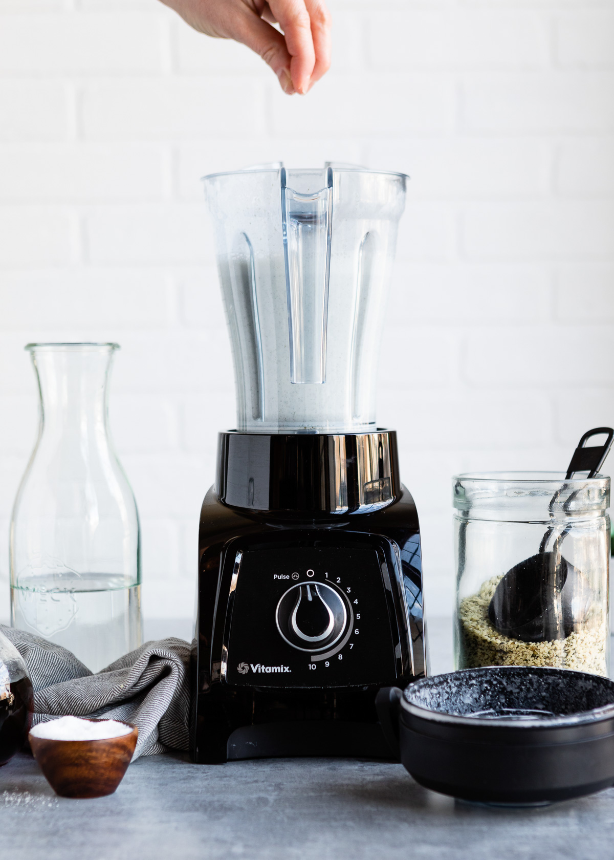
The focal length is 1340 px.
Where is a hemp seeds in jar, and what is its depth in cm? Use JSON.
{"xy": [532, 570], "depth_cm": 87.5}
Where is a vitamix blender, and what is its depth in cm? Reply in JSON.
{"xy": [303, 478], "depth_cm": 88.4}
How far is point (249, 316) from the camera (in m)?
0.986
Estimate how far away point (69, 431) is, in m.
0.987
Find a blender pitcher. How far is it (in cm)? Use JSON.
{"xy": [304, 291], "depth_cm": 96.4}
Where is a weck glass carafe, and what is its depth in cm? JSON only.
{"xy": [75, 516], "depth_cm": 98.2}
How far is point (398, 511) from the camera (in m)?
0.887
